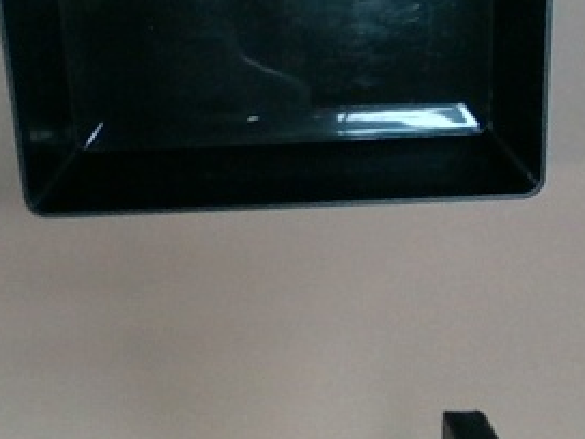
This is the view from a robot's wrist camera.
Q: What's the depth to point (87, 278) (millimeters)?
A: Approximately 649 millimeters.
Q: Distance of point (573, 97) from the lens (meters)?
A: 0.595 meters or so.
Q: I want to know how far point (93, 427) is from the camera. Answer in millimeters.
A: It's 701 millimeters away.
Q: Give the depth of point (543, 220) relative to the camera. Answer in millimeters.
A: It's 631 millimeters away.
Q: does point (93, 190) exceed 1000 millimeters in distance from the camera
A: no
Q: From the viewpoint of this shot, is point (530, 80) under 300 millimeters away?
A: no
